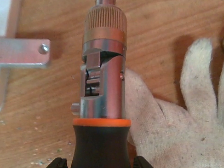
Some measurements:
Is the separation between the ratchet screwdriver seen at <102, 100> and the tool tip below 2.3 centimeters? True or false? False
